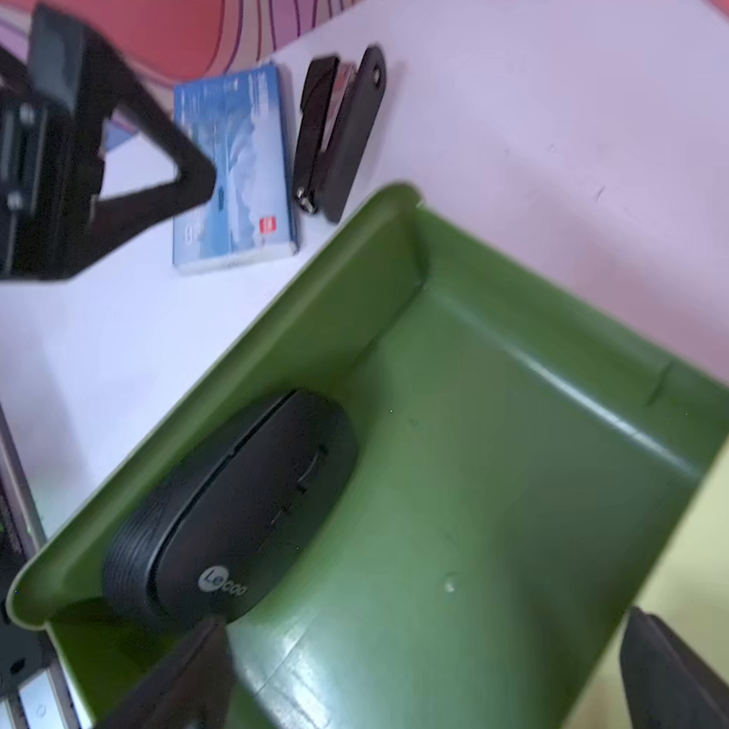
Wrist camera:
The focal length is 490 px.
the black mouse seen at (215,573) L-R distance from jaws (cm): left by 8
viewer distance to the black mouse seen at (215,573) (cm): 17
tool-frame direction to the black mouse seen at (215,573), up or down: down
